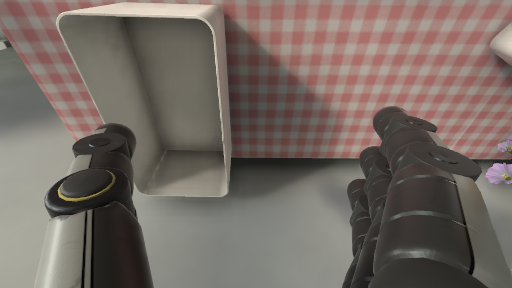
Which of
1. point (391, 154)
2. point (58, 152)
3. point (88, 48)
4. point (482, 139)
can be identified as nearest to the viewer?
point (391, 154)

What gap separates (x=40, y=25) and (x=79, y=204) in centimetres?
30.1

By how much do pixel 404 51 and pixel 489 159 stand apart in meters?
0.34

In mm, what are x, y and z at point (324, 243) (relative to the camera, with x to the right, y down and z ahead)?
(91, 132, 292)

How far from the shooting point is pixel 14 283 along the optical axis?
9.96 inches

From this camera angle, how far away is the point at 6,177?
37.8 cm

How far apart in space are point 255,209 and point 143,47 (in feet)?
0.87

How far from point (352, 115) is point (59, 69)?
0.41 metres

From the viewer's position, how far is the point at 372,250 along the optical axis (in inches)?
3.33

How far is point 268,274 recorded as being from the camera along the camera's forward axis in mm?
262

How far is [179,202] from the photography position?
13.42 inches

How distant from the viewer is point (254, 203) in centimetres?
34.0

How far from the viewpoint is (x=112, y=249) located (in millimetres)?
69

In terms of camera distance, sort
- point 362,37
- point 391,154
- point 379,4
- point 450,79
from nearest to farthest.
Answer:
point 391,154 < point 379,4 < point 362,37 < point 450,79

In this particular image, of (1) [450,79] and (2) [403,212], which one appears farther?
(1) [450,79]

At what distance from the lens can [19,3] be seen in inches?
9.55

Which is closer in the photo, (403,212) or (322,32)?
(403,212)

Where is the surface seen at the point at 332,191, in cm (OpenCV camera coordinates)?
(12.5, 7.8, 36.0)

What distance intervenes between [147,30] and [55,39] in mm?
116

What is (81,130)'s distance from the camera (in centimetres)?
34.9

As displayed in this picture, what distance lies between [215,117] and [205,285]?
8.58 inches

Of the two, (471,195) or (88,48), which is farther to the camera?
(88,48)

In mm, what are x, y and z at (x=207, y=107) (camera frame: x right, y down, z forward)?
(-71, -53, 321)
